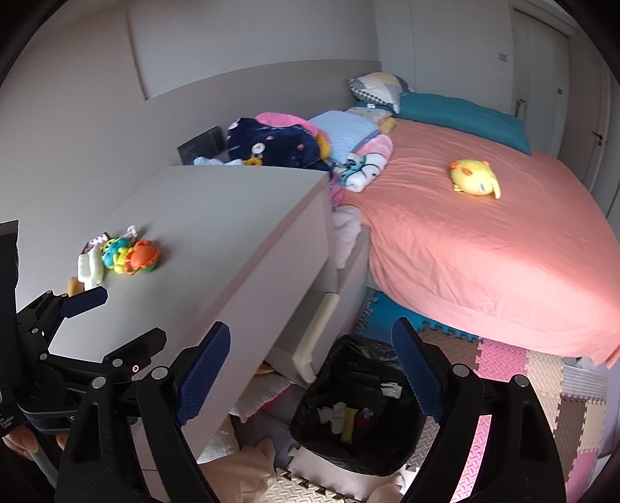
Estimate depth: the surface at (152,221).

34.9 cm

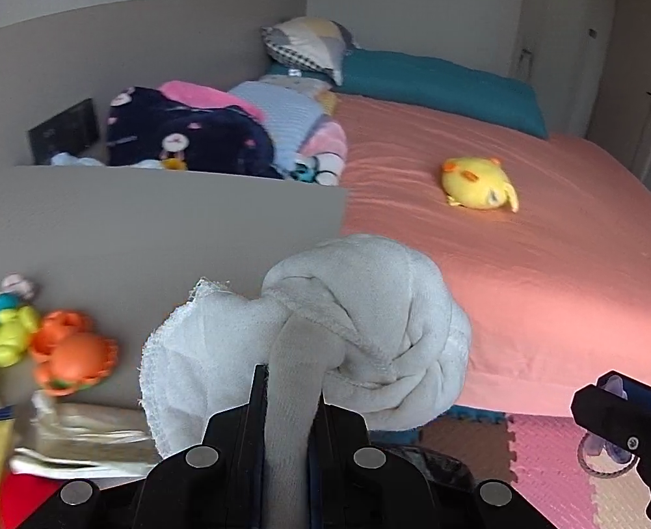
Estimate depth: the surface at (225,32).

118.1 cm

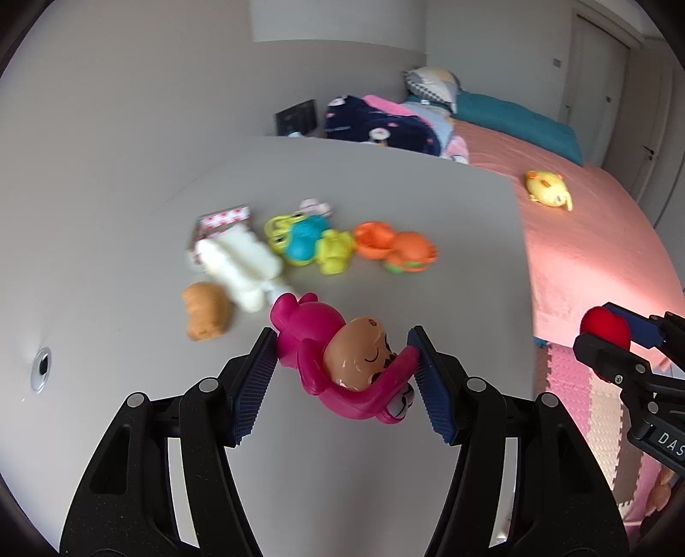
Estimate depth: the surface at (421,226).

27.0 cm

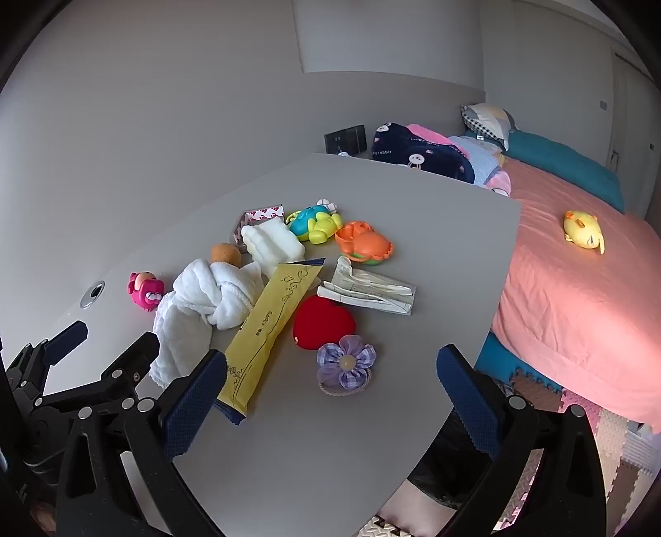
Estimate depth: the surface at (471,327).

18.7 cm

